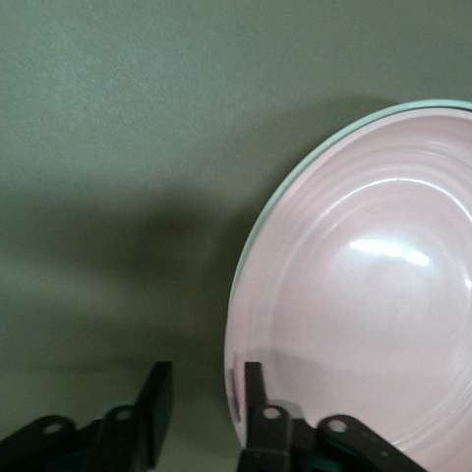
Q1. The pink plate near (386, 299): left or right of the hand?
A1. In this image, the pink plate near (386, 299) sits on the gripper's right.

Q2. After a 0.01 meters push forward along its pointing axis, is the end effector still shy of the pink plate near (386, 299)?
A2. yes

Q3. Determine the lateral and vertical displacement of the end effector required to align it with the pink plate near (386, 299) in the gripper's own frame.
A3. The sideways and vertical offset from the gripper's axis to the pink plate near (386, 299) is 0.088 meters right and 0.031 meters up.

